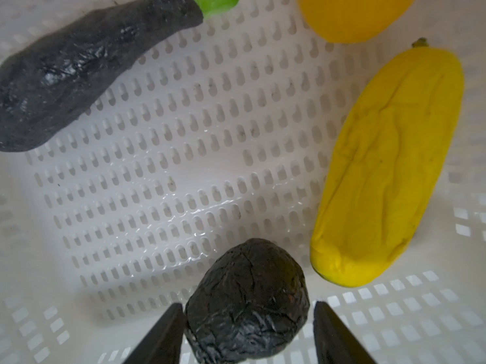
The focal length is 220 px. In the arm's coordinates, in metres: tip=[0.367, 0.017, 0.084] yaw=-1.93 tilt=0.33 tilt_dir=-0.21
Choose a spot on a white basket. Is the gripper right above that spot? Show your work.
White basket: pixel (164, 186)
Where the gripper would land: (248, 289)
Error right in the image ~ -0.061 m
Error up in the image ~ 0.043 m
Image right, in the arm's axes = (cos(yaw), sin(yaw)) = (cos(-1.93), sin(-1.93)) = (-0.352, -0.936)
Image up, in the arm's axes = (-sin(yaw), cos(yaw)) = (0.936, -0.352)
Move = error right * image right + error up * image up = -0.061 * (-0.352, -0.936) + 0.043 * (0.936, -0.352) = (0.062, 0.042) m
Target = tip + move = (0.367, 0.017) + (0.062, 0.042) = (0.429, 0.059) m
Distance to move = sqrt(0.062**2 + 0.042**2) = 0.075 m
Lined up (within 0.02 m)? 0.075 >= 0.02, so no
